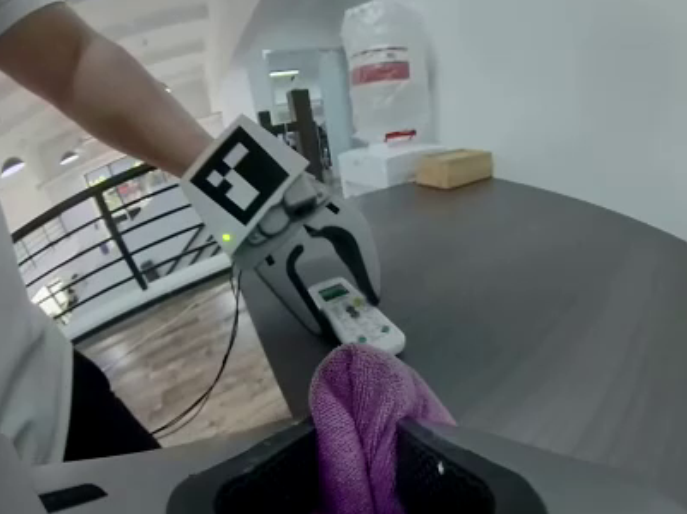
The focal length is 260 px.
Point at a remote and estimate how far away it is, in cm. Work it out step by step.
Position in the image: (355, 319)
Edges: (337, 338), (369, 304)
Span in pixels = √((369 - 337)² + (338 - 304)²) = 47 px
Actual span ≈ 4.7 cm
Depth = focal length × actual span / span in pixels = 260 × 4.7 / 47 = 26.0 cm
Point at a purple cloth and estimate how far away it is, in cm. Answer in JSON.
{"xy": [364, 389], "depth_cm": 10.3}
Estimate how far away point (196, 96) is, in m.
3.552
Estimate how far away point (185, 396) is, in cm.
110.6
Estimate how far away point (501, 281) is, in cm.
30.2
